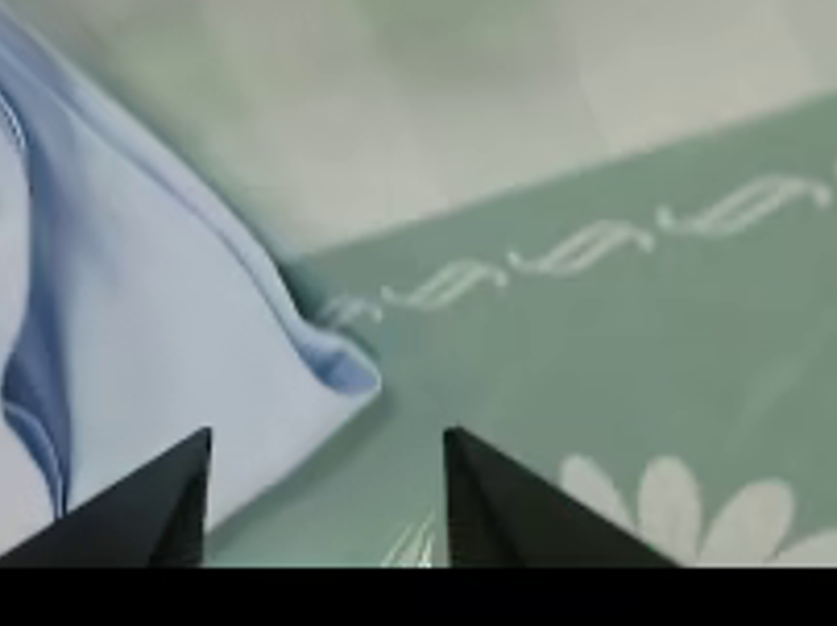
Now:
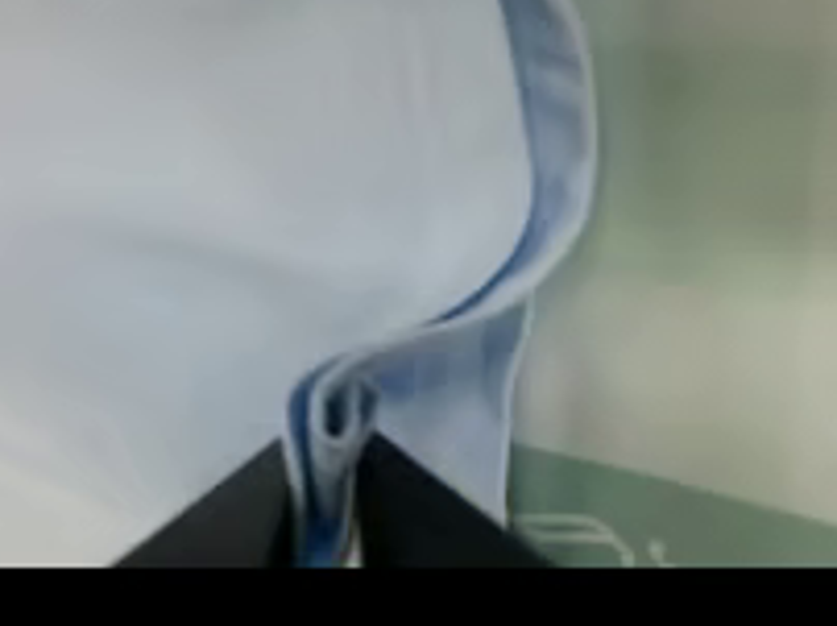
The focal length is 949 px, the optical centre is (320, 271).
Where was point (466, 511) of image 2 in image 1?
on the gripper
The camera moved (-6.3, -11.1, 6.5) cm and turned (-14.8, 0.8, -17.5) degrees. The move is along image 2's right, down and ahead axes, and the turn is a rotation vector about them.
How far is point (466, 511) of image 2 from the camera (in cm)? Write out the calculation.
Match in image 1: it moves with the camera, so can't triangulate
Estimated depth ≈ 15.0 cm
